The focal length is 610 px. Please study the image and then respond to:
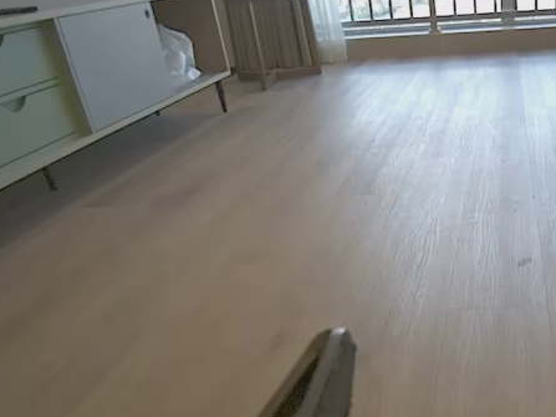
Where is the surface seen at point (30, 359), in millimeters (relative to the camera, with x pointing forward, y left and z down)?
(1203, 408, 261)

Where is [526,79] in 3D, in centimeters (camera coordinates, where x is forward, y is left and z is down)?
(256.2, -106.2, -57.7)

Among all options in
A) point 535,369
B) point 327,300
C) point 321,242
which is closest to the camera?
point 535,369

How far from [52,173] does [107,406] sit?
145.2 centimetres

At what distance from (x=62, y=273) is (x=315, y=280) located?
597mm

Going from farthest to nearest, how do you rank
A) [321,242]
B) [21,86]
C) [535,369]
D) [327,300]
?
[21,86]
[321,242]
[327,300]
[535,369]

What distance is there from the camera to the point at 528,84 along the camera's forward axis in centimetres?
247.0

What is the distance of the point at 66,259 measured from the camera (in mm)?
1612

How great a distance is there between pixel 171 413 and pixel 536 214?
0.857m

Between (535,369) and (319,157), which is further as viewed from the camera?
(319,157)

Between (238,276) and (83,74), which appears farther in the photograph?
(83,74)

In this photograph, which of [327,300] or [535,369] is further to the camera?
[327,300]

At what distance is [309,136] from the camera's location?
223.2 centimetres

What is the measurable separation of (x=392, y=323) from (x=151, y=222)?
868 millimetres

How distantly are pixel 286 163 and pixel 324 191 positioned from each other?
30.3 cm

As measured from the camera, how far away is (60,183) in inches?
87.06

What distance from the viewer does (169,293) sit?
1.333m

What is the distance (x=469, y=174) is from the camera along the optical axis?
163.1cm

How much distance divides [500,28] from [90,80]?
2.262m

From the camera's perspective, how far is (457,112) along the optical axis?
2.229m

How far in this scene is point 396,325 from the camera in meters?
1.030

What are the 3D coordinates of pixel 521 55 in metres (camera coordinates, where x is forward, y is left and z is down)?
(3.033, -1.227, -0.803)

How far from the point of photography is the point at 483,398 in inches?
31.83
